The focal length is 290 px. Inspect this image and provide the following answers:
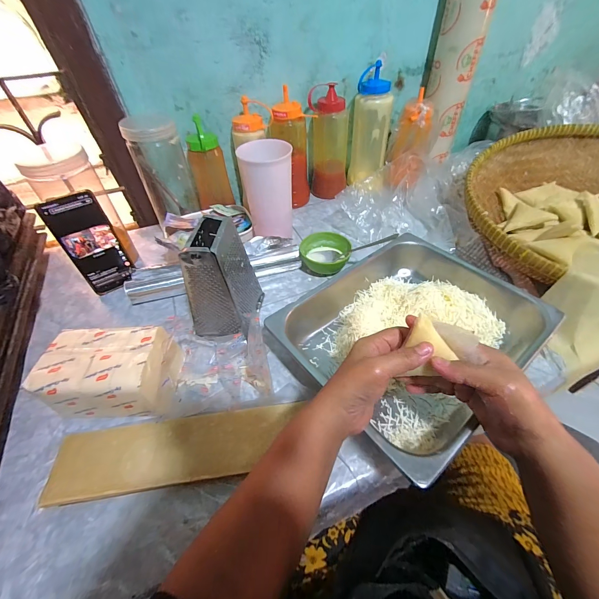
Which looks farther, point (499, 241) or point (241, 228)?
point (241, 228)

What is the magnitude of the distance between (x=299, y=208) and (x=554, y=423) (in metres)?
0.60

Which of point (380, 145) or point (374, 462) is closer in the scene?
point (374, 462)

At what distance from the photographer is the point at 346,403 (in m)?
0.26

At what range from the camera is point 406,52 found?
24.84 inches

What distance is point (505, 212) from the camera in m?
0.60

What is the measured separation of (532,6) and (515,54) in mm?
86

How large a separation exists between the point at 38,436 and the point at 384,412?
435 mm

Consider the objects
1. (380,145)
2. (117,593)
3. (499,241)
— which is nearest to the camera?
(117,593)

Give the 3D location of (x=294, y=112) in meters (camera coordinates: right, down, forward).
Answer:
(-0.010, -0.371, 0.576)

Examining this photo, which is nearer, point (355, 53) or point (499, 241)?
point (499, 241)

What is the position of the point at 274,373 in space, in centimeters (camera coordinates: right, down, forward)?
(-3.6, 10.6, 41.6)

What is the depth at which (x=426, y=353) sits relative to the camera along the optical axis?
0.851 ft

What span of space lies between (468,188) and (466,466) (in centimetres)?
55.5

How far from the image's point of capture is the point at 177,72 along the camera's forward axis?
50.9cm

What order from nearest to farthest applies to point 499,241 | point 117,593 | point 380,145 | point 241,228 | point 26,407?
point 117,593 → point 26,407 → point 499,241 → point 241,228 → point 380,145

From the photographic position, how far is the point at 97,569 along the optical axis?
0.28 metres

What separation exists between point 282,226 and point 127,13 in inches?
15.16

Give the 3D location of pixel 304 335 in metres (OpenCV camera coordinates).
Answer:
(0.007, 0.054, 0.442)

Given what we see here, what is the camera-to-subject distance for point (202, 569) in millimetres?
230

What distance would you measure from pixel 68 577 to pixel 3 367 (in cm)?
27.1

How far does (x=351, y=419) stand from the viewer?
269 mm

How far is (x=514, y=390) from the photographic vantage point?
0.23 meters
